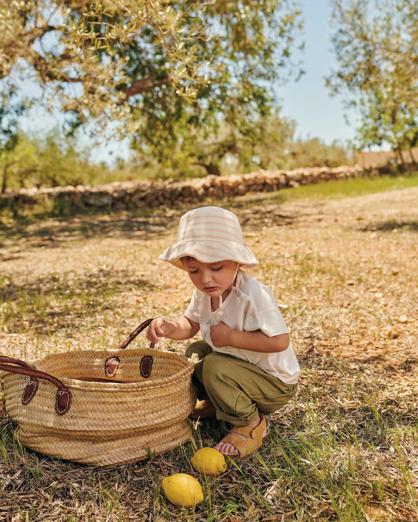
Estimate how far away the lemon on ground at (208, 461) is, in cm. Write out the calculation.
Opposite edges: (190, 460), (225, 461)
Physical size ≈ 16.1 cm
Apparent size = √((225 - 190)² + (461 - 460)²) = 35 px
Focal length ≈ 430 px
Depth = focal length × physical size / apparent size = 430 × 16.1 / 35 = 197.8 cm
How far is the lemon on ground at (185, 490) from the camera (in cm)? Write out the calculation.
Opposite edges: (163, 489), (202, 489)
Physical size ≈ 16.3 cm
Apparent size = 202 - 163 = 39 px
Depth = focal length × physical size / apparent size = 430 × 16.3 / 39 = 179.7 cm
